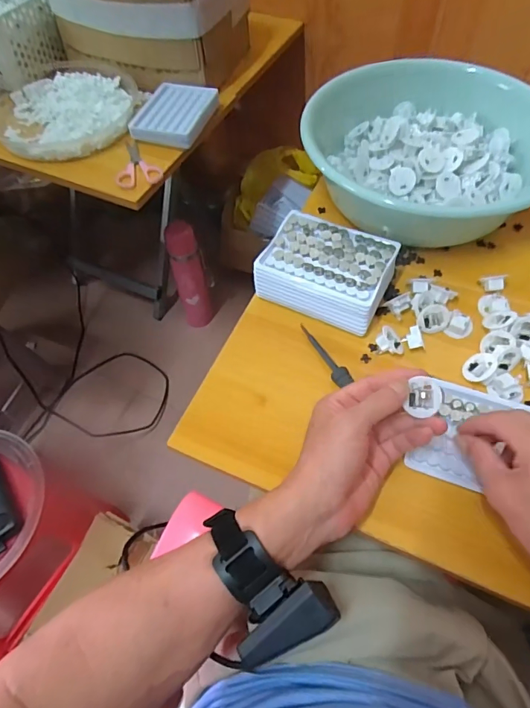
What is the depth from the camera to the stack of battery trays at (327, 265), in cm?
48.4
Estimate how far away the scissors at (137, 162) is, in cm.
64.1
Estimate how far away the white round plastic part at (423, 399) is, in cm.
35.9
